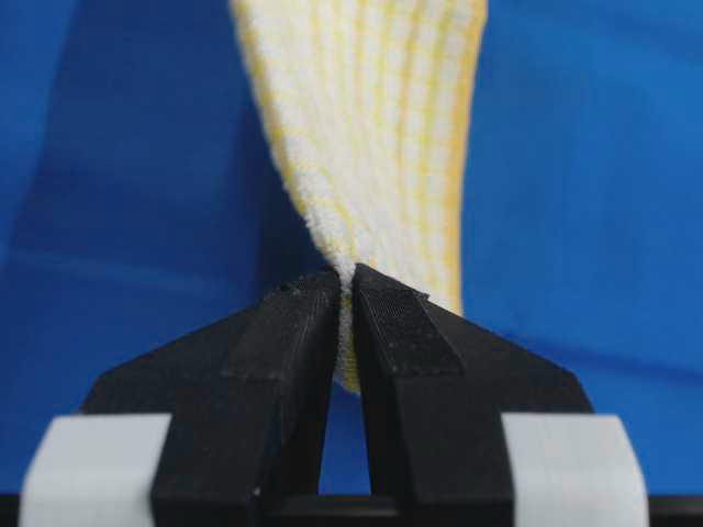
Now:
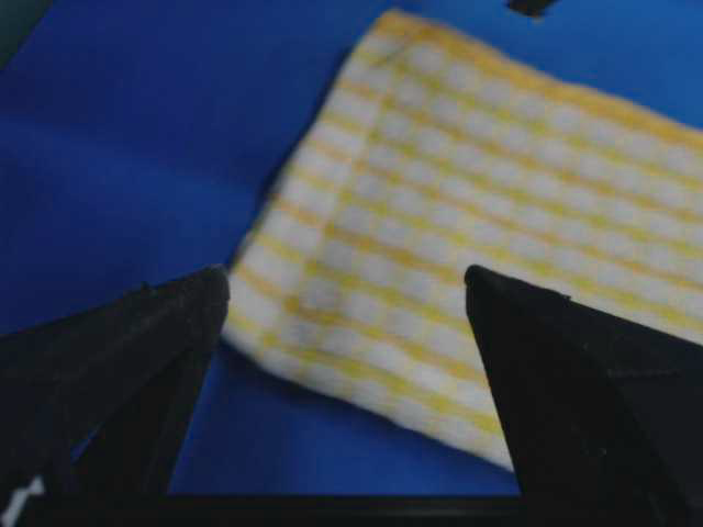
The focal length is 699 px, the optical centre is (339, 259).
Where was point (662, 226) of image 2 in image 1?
out of view
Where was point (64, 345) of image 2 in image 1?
on the gripper
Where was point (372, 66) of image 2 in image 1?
out of view
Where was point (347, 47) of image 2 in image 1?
out of view
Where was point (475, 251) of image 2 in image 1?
out of view
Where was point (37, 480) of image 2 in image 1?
on the gripper
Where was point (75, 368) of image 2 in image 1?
on the gripper
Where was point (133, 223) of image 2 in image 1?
out of view
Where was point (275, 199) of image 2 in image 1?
out of view
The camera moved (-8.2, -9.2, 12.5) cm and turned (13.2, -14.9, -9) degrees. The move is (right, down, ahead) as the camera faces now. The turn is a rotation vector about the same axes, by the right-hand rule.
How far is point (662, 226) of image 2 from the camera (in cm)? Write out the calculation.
In image 1: out of view, so can't triangulate
Depth by eye ≈ 22.6 cm
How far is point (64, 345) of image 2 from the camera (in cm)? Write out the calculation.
In image 1: it moves with the camera, so can't triangulate
Depth by eye ≈ 10.5 cm
